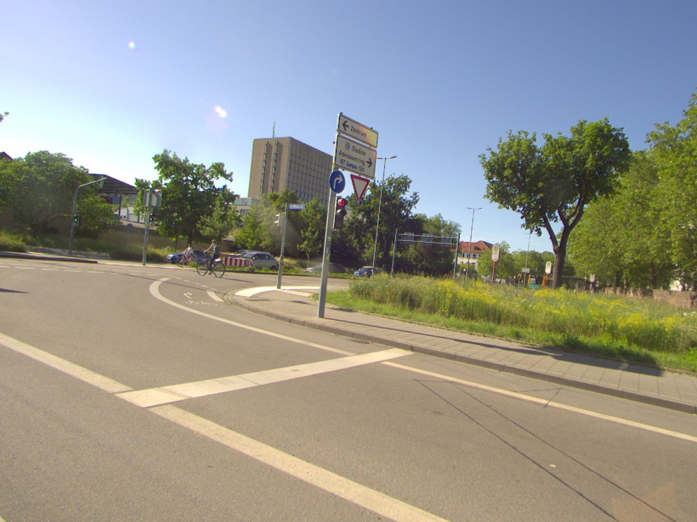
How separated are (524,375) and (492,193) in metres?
19.7

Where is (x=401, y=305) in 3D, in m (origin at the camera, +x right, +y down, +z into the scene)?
(1.70, 1.39, 14.45)

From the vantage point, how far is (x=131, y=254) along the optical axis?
40.4 metres

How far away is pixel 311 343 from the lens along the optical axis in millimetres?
9062

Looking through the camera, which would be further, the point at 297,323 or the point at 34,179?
the point at 34,179

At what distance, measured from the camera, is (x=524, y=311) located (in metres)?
13.4

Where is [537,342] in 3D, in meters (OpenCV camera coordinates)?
(4.71, 1.95, 11.01)

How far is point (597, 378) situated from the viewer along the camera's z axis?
8.11 metres

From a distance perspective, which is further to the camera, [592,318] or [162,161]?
[162,161]

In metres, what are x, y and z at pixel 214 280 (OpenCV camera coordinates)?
(-5.97, 0.84, 20.59)

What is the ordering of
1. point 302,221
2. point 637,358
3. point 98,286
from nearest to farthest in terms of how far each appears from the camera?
point 637,358, point 98,286, point 302,221

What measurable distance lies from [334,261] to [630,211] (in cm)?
4893

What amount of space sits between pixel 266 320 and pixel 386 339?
341 cm

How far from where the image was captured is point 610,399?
7.14 meters

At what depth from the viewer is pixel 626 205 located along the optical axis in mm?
37153

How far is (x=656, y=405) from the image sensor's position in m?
7.03

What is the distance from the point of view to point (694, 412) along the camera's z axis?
6.75 m

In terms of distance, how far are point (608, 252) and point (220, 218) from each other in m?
45.2

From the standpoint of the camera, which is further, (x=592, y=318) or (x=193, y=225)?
(x=193, y=225)

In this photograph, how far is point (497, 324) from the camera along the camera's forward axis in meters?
13.0

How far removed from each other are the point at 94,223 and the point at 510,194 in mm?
38468

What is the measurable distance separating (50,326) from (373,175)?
8.40 meters

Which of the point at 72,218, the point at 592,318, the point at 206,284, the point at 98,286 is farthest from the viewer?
the point at 72,218
